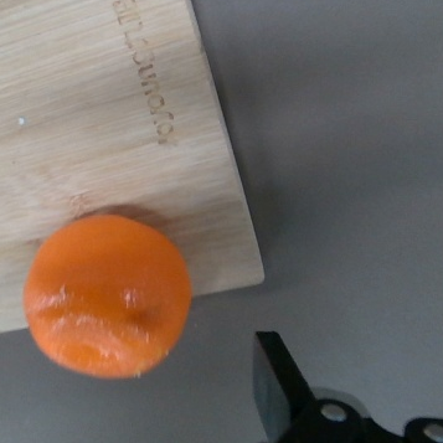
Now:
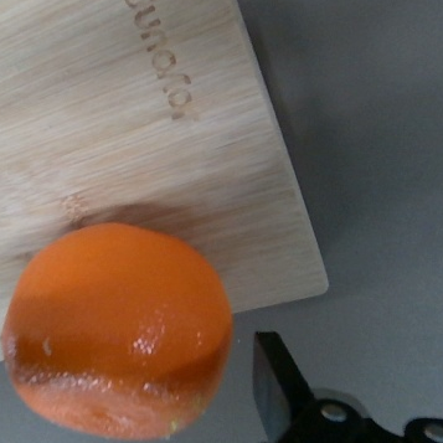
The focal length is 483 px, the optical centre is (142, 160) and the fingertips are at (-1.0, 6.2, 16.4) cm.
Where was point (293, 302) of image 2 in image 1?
[238, 288]
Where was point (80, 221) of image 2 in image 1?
[82, 216]
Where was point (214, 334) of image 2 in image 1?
[179, 300]
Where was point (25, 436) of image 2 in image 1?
[15, 412]
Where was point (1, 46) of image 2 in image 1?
[41, 81]
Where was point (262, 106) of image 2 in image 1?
[222, 138]
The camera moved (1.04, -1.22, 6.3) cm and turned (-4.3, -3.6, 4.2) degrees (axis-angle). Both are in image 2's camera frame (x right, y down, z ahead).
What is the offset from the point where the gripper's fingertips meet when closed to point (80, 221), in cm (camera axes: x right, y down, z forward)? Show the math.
Same point in image 1: (82, 216)
Lens distortion: small
With the camera's turn undone = (82, 216) rotated by (4.3, 3.6, -4.2) degrees = (116, 182)
Disparity in y = 182 - 221 = -39 px
Pixels from centre = 182 - 160 = 22 px
Depth = (focal length × move down - pixels from centre × move ahead) / disparity = (483 × (-1.22) - 22 × 6.3) / (-39) = (-589.26 - 138.6) / (-39) = -727.86 / (-39) = 18.7 cm
Right of the camera = (x - centre x) × depth / focal length = (80 - 142) × 18.7 / 483 = -2.4 cm
Down from the camera = (y - centre y) × depth / focal length = (221 - 160) × 18.7 / 483 = 2.4 cm
From the fingertips = (right, down, depth) - fingertips = (-2.4, 2.4, 18.7) - (-1.0, 6.2, 16.4) = (-1.4, -3.8, 2.3) cm
If I closed now, would that point be between the fingertips? no
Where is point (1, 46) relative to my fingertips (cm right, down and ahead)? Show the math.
Same point in image 1: (41, 81)
Lens distortion: small
With the camera's turn undone = (41, 81) rotated by (4.3, 3.6, -4.2) degrees = (64, 51)
Disparity in x = 64 - 1 = 63 px
Pixels from centre = 64 - 142 = -78 px
Depth = (focal length × move right - pixels from centre × move ahead) / disparity = (483 × 1.04 - (-78) × 6.3) / 63 = (502.32 - (-491.4)) / 63 = 993.72 / 63 = 15.8 cm
Right of the camera = (x - centre x) × depth / focal length = (1 - 142) × 15.8 / 483 = -4.6 cm
Down from the camera = (y - centre y) × depth / focal length = (46 - 160) × 15.8 / 483 = -3.7 cm
From the fingertips = (right, down, depth) - fingertips = (-4.6, -3.7, 15.8) - (-1.0, 6.2, 16.4) = (-3.6, -9.9, -0.6) cm
If I closed now, would that point be between the fingertips? no
